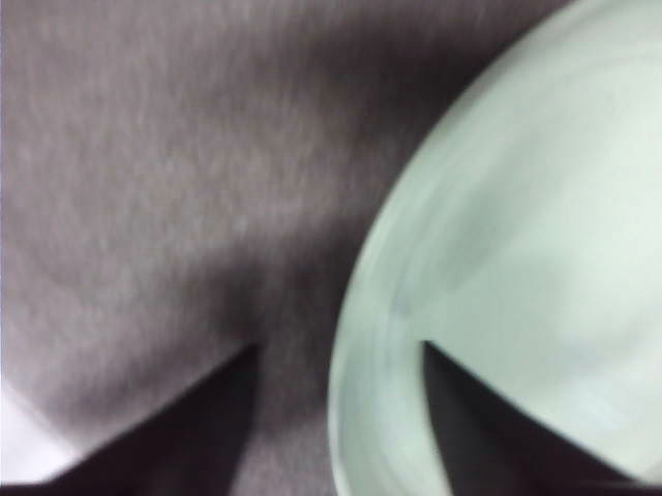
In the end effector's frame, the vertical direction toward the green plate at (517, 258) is up.
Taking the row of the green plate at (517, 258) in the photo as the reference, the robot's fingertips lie below it.
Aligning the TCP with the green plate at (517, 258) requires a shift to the right.
